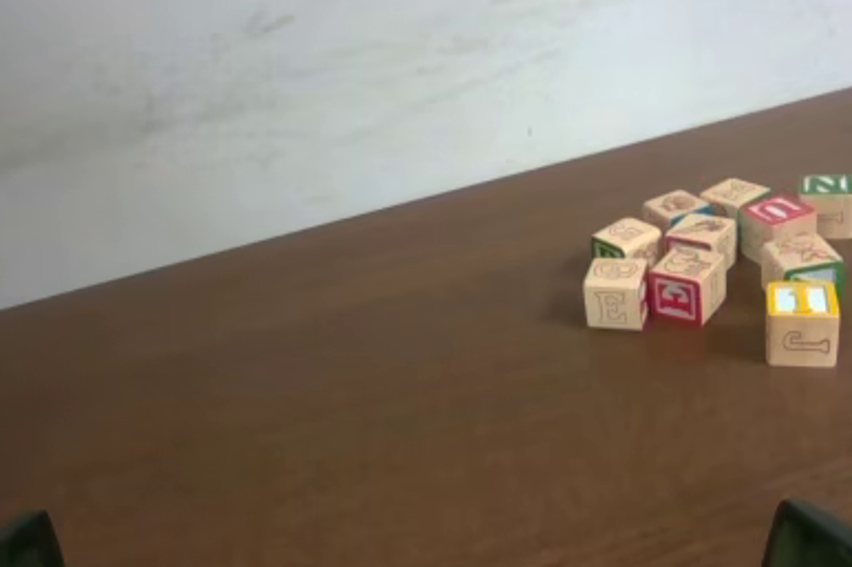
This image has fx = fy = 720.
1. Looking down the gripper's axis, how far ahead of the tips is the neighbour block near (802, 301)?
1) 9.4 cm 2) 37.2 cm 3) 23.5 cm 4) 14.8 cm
3)
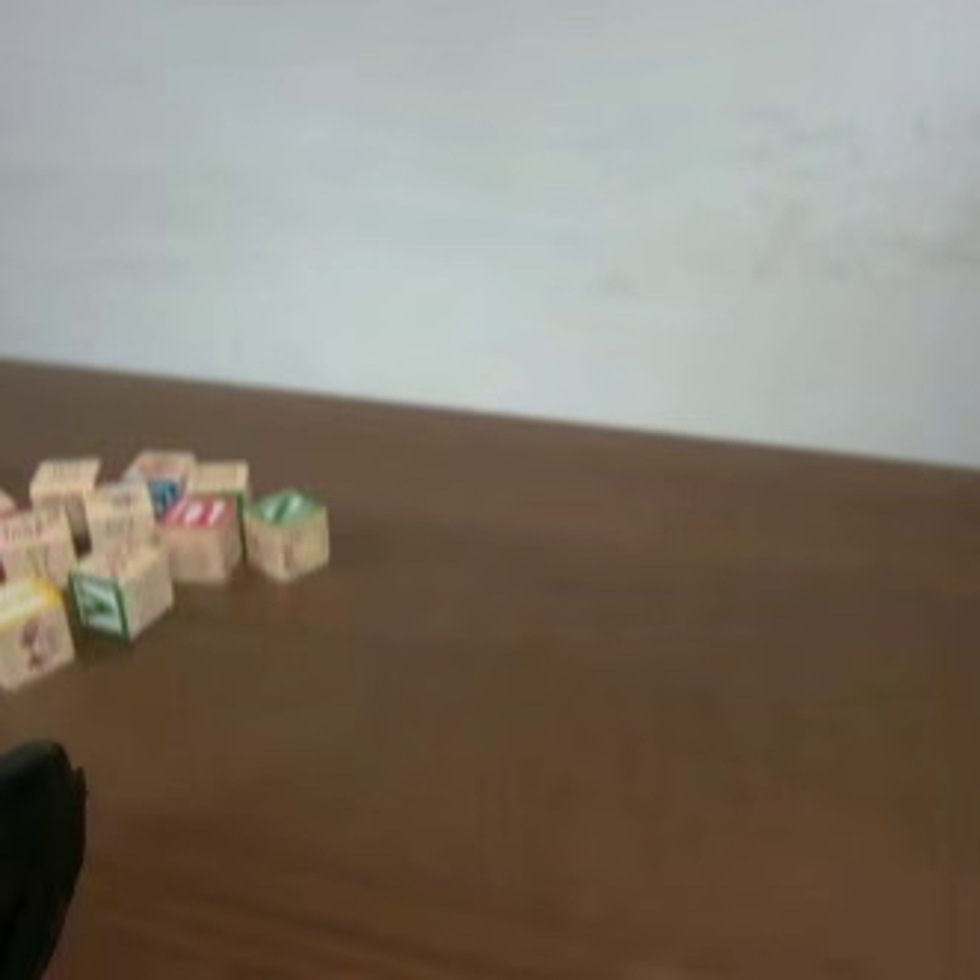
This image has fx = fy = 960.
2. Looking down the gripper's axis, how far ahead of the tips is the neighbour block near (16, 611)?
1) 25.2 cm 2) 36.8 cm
1)
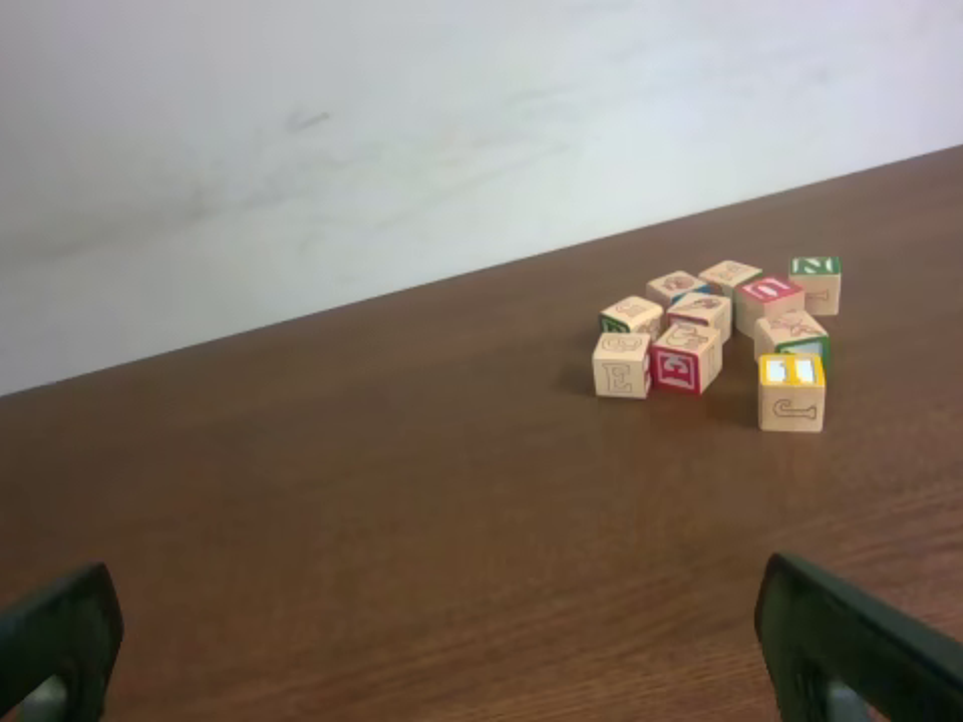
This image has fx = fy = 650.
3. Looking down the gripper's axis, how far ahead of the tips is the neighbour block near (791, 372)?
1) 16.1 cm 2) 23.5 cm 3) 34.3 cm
2)
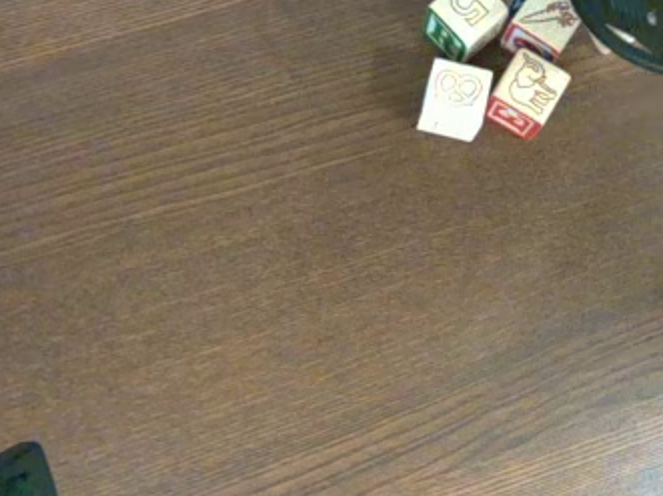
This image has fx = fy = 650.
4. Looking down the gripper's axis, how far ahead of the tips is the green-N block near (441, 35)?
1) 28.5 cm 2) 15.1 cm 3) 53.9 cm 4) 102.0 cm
1)
